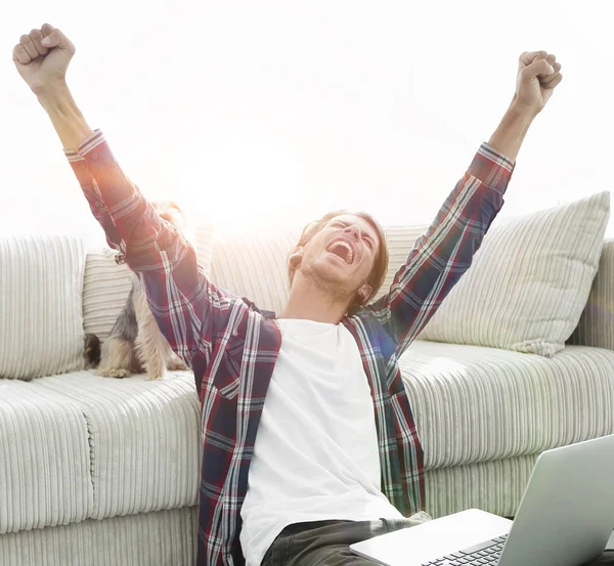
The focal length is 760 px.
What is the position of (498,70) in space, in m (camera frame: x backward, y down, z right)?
(-3.15, -0.88, 0.79)

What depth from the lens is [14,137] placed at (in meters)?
2.43

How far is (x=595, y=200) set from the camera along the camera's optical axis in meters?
2.09

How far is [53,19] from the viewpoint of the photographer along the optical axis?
2461 mm

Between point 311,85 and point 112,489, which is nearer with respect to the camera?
point 112,489

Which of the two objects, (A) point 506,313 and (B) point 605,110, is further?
(B) point 605,110

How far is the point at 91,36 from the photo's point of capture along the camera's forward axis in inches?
99.3

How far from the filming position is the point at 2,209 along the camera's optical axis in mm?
2414

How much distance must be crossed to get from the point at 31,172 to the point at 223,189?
0.68 metres

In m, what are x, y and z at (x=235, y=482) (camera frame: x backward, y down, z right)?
(-1.36, 0.36, -0.13)

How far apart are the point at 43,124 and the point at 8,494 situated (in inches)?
55.9

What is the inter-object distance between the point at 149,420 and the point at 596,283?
1.36 meters

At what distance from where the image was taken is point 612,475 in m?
1.03

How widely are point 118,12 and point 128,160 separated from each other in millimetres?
490

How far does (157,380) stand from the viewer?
177 centimetres

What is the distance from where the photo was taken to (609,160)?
328cm

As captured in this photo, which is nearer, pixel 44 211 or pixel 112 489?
pixel 112 489

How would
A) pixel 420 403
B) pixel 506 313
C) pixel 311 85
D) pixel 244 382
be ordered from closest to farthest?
pixel 244 382 < pixel 420 403 < pixel 506 313 < pixel 311 85

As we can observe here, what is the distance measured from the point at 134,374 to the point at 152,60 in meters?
1.24

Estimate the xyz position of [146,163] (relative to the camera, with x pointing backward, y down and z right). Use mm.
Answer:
(-2625, -413, -552)

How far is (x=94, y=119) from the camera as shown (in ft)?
8.31

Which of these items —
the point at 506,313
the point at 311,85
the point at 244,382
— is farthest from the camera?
the point at 311,85

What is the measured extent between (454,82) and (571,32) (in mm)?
550
